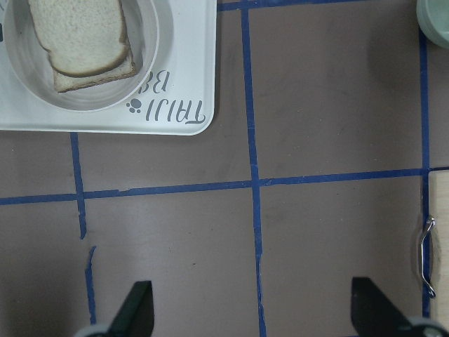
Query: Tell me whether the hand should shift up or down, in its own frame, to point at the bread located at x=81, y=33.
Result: up
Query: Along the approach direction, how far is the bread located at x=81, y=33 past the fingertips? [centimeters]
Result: 25.8
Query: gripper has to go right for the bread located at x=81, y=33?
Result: No
